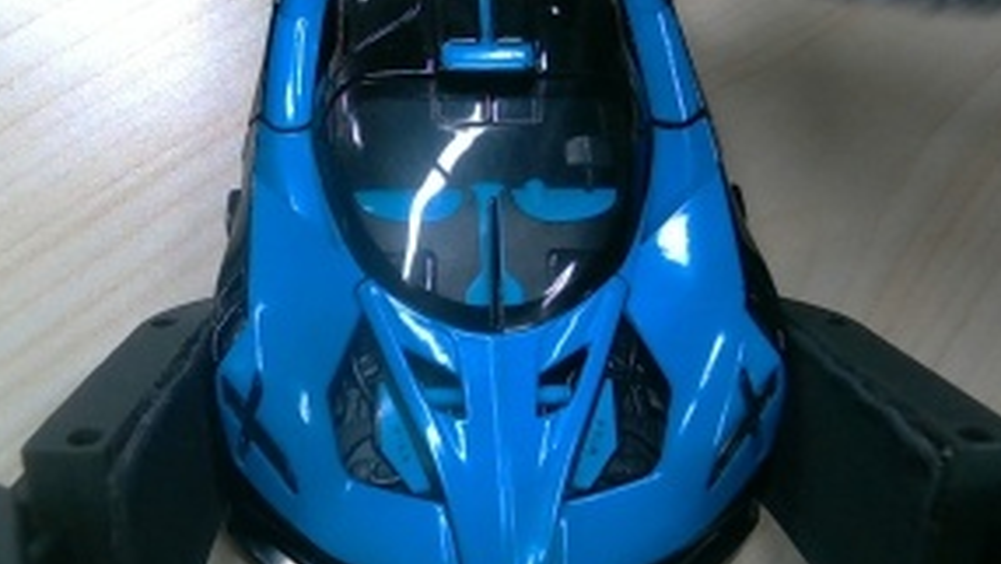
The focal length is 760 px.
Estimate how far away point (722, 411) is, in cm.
7.7
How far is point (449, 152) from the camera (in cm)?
8.5
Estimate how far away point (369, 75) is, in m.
0.088
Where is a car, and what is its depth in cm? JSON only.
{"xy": [495, 320], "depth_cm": 7.9}
